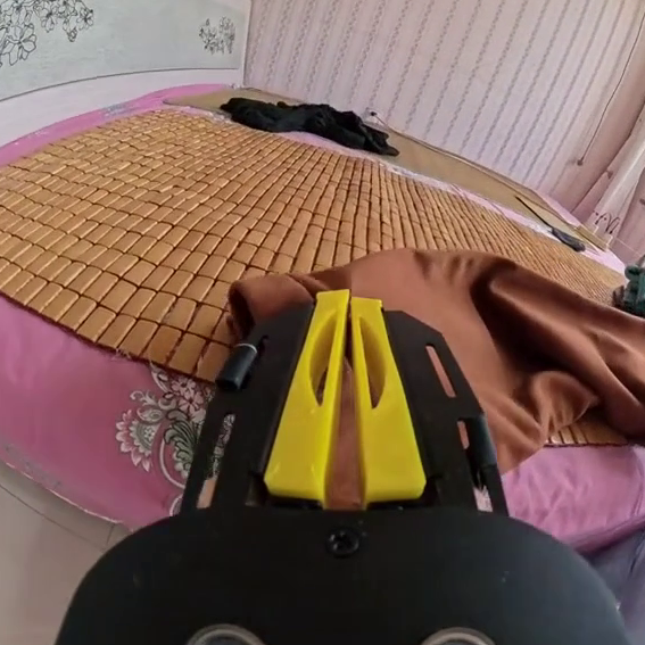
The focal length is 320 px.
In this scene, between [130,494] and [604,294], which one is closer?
[130,494]

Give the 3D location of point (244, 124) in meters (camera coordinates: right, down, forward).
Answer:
(-0.261, -0.607, 0.872)

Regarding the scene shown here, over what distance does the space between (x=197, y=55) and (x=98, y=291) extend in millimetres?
1356

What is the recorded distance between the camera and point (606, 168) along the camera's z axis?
57.37 inches

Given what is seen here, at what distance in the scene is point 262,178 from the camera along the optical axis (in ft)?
1.85

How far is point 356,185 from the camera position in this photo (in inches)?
25.82

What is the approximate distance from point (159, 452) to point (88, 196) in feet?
1.30

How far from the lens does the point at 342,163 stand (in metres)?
0.78

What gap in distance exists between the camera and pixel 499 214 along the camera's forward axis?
893 mm

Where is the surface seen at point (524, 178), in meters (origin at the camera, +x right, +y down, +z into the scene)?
(1.319, -0.933, 1.691)

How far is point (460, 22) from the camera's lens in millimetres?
1157

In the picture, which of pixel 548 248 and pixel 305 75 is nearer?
pixel 548 248

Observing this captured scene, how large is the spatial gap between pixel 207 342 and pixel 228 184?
1.161 ft

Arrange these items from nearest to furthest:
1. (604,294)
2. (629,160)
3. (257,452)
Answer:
(257,452), (604,294), (629,160)

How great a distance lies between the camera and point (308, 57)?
1.44m

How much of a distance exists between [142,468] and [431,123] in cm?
204.6

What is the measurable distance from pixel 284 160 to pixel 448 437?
0.74 metres

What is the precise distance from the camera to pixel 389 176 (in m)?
0.82

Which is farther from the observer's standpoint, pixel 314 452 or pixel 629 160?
pixel 629 160

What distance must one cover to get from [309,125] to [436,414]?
1.10 m

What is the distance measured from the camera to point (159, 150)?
55.8cm

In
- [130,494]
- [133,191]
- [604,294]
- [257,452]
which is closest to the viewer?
[257,452]

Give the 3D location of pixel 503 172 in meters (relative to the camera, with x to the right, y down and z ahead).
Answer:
(1.151, -0.952, 1.696)
